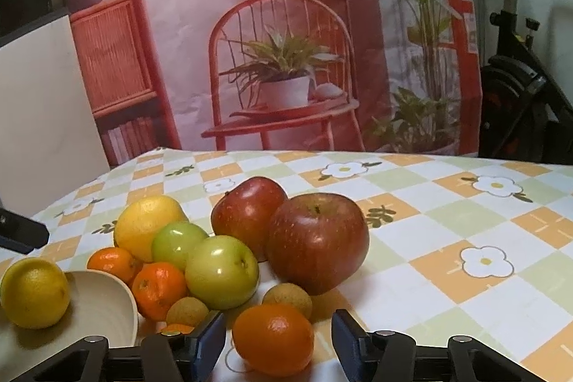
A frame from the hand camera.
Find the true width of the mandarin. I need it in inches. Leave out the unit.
1.4
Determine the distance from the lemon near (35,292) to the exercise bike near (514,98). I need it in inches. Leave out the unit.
52.8
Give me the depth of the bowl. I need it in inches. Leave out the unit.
8.8
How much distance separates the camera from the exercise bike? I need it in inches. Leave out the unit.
37.3
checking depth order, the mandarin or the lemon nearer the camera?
mandarin
